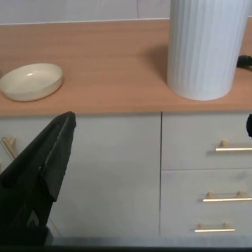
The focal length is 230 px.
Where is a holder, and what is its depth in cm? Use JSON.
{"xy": [206, 45], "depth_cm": 38.2}
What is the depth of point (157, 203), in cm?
75.0
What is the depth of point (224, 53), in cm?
39.2
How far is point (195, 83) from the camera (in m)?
0.429
